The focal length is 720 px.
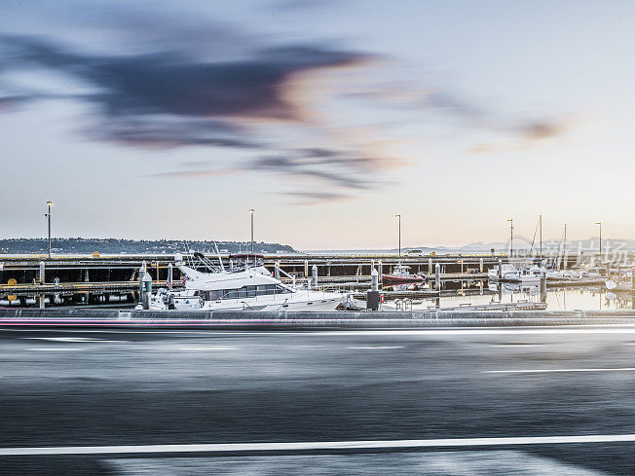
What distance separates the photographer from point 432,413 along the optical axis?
6864mm

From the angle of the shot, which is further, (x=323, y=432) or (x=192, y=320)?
(x=192, y=320)

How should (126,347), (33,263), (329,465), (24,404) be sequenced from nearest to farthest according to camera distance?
(329,465), (24,404), (126,347), (33,263)

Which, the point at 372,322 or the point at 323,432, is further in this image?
the point at 372,322

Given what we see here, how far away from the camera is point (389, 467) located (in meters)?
4.95

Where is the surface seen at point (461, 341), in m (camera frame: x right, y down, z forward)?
(2.75, 1.98, 13.75)

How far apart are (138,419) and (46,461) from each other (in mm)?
1573

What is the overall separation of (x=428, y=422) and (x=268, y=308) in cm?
3014

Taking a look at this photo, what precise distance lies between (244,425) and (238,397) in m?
1.44

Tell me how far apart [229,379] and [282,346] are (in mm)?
4114

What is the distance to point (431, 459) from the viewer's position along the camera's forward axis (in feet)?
16.9

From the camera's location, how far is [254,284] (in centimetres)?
3817

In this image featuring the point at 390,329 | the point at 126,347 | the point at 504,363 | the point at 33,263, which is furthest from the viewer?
the point at 33,263

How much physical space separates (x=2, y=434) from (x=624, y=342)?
1121cm

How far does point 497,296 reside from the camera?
79.1 metres

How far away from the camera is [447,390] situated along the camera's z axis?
8129 mm

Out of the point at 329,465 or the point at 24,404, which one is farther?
the point at 24,404

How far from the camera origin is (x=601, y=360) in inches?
424

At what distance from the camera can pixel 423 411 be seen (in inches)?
274

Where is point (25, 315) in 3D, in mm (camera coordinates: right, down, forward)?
(-7882, 2112, 19678)

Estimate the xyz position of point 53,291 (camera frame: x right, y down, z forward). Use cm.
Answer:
(-2073, 422, 5707)

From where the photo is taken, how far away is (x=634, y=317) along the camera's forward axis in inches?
699

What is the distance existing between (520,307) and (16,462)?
50.1 meters
